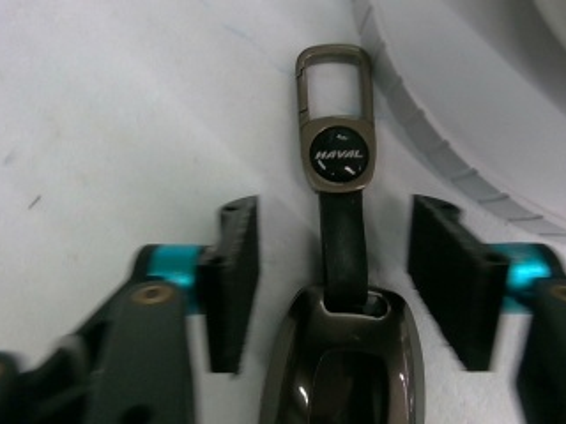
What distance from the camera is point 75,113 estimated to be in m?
0.113

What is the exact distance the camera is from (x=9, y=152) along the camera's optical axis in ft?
0.370

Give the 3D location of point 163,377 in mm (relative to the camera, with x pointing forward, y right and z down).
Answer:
(48, -15, 20)

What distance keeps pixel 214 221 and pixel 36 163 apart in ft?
0.179

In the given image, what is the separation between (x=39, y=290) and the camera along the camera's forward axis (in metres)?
0.111

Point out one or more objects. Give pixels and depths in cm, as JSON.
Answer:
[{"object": "car key", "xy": [344, 352], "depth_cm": 9.3}]

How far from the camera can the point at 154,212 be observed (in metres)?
0.111

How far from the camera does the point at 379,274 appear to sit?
0.110 m

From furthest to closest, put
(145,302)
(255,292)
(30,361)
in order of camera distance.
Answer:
(30,361) > (255,292) > (145,302)

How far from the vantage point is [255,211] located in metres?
0.088

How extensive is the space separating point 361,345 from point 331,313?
0.010 metres

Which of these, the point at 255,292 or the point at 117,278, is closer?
the point at 255,292

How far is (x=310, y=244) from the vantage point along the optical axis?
0.111 m

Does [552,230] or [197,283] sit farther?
[552,230]

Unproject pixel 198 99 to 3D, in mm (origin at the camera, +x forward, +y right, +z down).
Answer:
(113, -24, -33)

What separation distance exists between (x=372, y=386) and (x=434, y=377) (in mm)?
28

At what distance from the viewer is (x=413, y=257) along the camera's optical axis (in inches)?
3.59

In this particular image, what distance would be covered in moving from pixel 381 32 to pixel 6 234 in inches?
4.68
